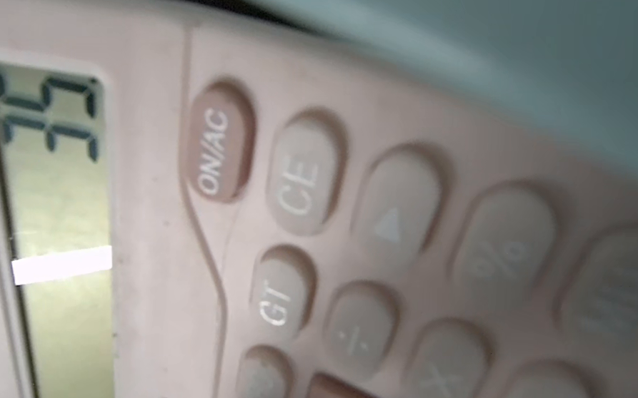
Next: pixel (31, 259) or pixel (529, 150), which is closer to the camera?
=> pixel (529, 150)
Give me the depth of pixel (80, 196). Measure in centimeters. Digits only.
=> 8.4
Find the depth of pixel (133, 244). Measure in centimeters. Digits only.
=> 8.7
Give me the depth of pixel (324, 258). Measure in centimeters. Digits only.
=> 7.8
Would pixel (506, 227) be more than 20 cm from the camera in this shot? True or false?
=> False.
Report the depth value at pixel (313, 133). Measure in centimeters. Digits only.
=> 6.9
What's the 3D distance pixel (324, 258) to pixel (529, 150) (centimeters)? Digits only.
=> 3.3
